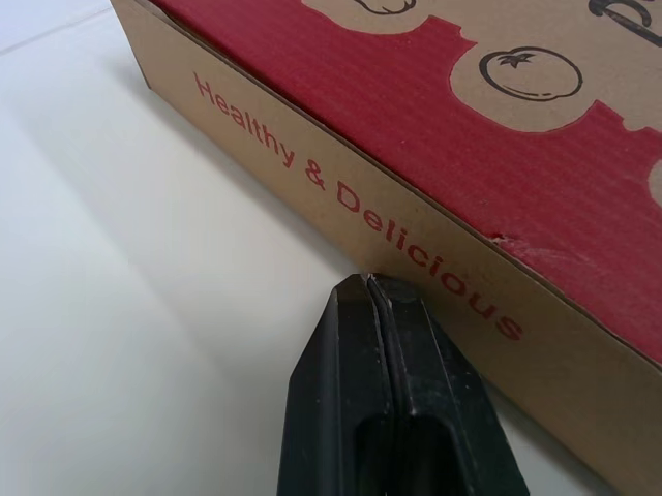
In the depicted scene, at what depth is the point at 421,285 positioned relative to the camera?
87mm

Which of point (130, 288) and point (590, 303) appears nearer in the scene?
point (590, 303)

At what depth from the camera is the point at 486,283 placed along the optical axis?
0.072 m

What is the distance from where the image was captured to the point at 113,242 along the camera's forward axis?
12.1 cm

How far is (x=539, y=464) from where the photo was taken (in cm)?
8.9

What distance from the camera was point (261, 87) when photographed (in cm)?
9.1

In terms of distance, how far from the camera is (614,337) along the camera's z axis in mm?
59

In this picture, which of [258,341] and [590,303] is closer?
[590,303]

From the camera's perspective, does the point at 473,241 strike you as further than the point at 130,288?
No

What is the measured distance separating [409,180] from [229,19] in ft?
0.212

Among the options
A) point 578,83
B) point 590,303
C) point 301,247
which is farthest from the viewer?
point 301,247

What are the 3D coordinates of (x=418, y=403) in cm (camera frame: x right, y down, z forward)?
(1.2, 2.1, 5.6)

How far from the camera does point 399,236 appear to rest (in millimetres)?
83

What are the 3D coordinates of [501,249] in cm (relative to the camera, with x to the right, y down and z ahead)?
(2.7, 0.0, 6.5)

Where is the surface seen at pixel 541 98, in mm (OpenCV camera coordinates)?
(43, -31, 84)

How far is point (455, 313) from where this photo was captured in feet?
0.277

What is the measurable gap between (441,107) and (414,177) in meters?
0.020

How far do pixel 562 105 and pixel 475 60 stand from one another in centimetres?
2.1

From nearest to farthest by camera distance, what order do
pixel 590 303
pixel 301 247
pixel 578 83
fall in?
pixel 590 303
pixel 578 83
pixel 301 247

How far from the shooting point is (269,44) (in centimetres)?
9.4

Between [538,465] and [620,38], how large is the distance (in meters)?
0.102

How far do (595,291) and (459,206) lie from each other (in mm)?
24
